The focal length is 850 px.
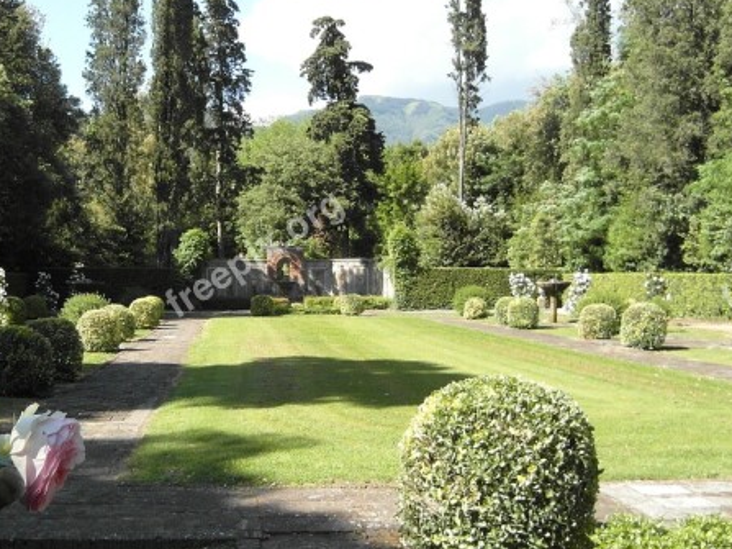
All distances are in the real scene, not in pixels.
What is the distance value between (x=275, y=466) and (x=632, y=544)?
149 inches

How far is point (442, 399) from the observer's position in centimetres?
525

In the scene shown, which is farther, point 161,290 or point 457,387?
point 161,290

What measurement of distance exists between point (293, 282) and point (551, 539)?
111ft

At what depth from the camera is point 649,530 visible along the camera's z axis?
4.91m

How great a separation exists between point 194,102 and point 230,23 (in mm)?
9185

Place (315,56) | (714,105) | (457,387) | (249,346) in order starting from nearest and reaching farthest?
(457,387) < (249,346) < (714,105) < (315,56)

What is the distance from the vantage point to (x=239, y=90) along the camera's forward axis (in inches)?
1761

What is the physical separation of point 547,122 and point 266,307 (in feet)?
77.7

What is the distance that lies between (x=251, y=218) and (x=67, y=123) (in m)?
10.2

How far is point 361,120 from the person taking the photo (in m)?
43.1

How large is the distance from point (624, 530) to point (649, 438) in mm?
4791

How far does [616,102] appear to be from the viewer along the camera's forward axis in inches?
1528

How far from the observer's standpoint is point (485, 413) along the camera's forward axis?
5.04 m

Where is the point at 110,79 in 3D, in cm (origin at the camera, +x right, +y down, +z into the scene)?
(-1249, -951, 4113)

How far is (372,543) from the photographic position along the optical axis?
5581 millimetres

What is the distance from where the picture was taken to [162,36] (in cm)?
3497

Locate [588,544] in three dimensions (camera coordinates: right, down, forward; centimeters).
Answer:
(135, 164, 522)

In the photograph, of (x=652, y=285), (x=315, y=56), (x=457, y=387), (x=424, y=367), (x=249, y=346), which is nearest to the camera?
(x=457, y=387)

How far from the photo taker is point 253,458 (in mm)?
8027

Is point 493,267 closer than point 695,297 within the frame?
No

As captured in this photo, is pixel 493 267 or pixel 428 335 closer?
pixel 428 335

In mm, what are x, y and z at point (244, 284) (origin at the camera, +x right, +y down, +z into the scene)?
(-5513, 452, 38264)
